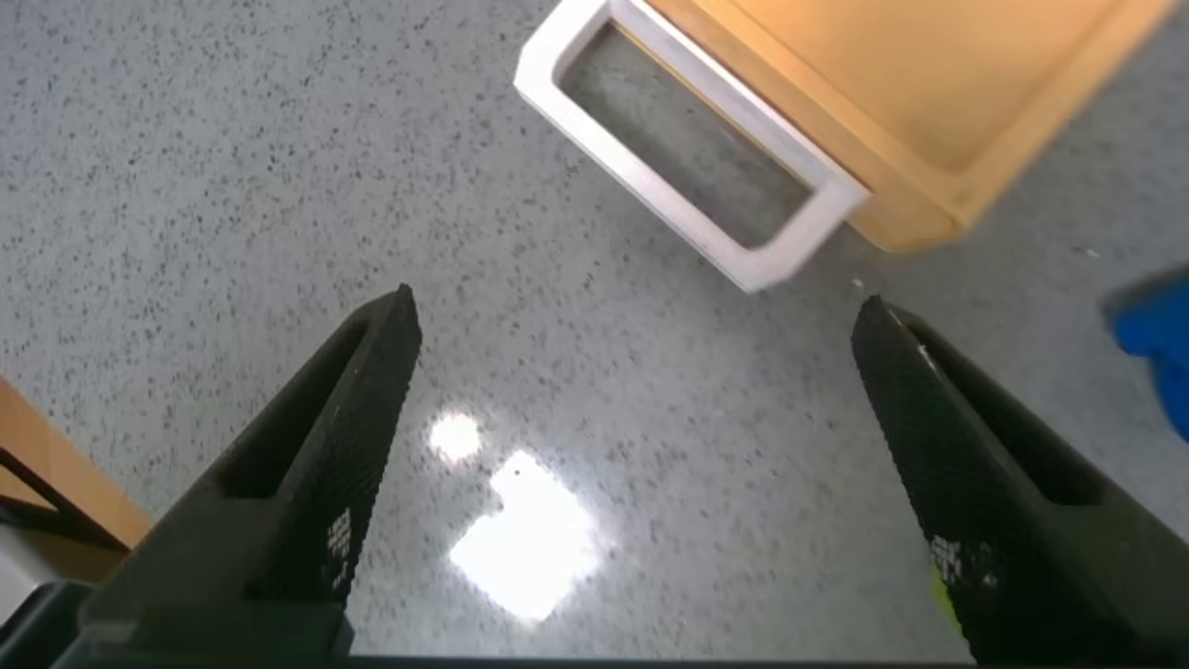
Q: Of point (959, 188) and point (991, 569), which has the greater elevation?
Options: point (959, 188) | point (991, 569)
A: point (991, 569)
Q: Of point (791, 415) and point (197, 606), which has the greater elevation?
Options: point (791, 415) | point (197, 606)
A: point (197, 606)
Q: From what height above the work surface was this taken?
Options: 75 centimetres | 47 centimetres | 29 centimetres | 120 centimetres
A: 29 centimetres
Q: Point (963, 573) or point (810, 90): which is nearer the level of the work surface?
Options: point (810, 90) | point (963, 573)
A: point (810, 90)
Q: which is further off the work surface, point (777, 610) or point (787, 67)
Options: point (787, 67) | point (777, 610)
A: point (787, 67)
